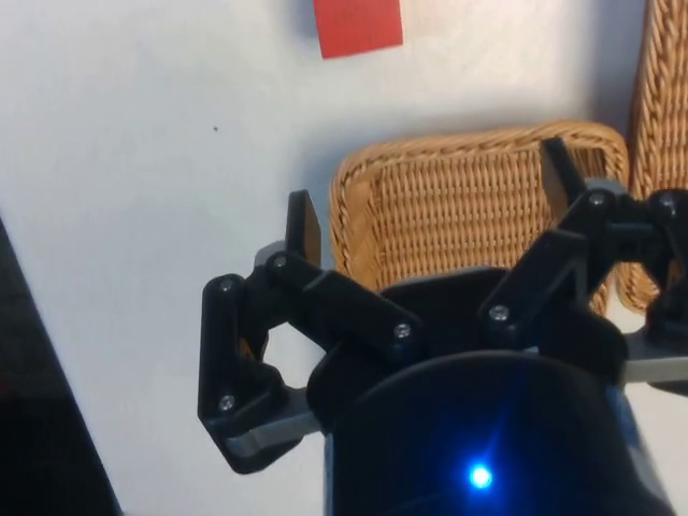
Question: Measure how far the cube at (x=360, y=26) and pixel (x=54, y=444) are from each other. Give it in inches. Return JSON.
Answer: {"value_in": 60.9}

Question: Find the distance between the cube at (x=360, y=26) and the camera. Give it in inches. Return JSON.
Answer: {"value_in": 14.9}

Question: How far off is pixel (x=126, y=105) from whoever took this picture? Give it in inches. Return JSON.
Answer: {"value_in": 17.6}

